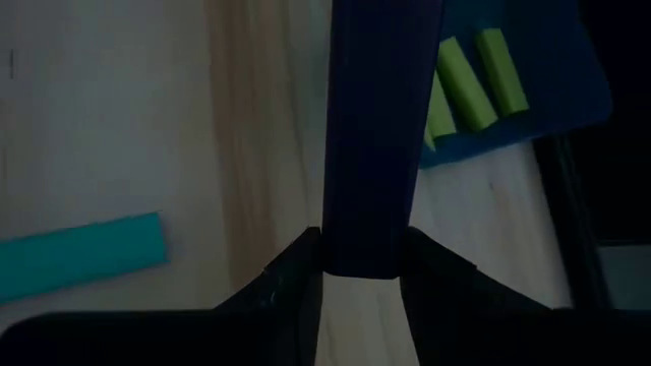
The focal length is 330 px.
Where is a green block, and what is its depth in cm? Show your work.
Location: (491, 42)
Edges: (486, 30), (516, 112)
Size in the image = sqrt((516 - 486)^2 + (112 - 30)^2) = 87 px
Physical size: about 7.4 cm
Distance from the camera = focal length * physical size / size in the image = 330 * 7.4 / 87 = 28.1 cm
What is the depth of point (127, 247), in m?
0.152
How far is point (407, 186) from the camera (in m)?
0.086
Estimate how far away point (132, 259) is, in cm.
15.2
